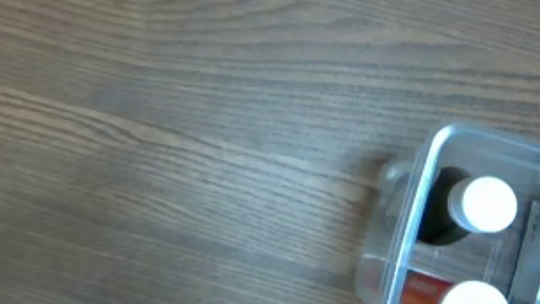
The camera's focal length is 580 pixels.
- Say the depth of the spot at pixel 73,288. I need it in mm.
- 400 millimetres
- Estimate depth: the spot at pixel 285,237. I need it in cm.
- 42.8 centimetres
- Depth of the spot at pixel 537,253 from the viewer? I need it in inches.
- 17.3 inches
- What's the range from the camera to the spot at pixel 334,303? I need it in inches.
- 16.9 inches
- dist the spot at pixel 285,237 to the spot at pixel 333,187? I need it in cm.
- 5.1 centimetres
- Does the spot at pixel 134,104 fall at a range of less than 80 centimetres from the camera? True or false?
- True
